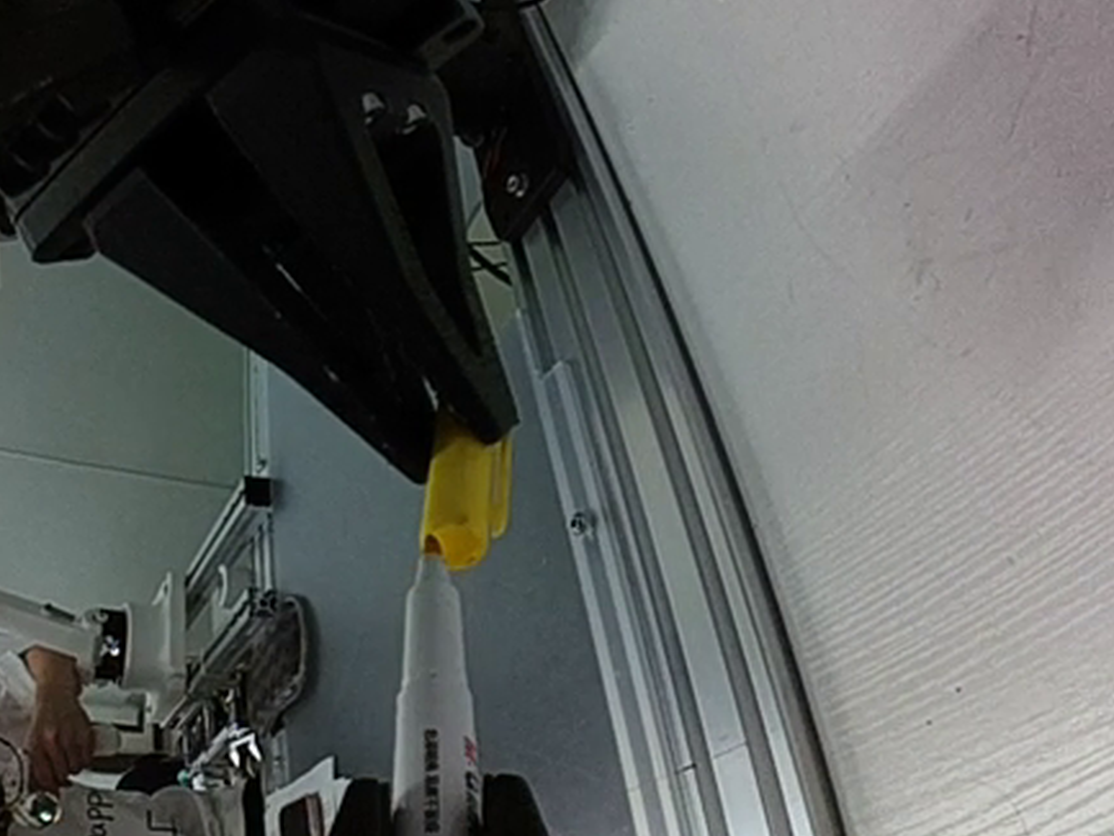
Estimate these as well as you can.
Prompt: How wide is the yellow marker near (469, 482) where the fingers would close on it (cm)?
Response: Looks like 1.4 cm.

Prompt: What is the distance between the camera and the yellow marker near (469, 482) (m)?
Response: Estimated at 0.149 m.

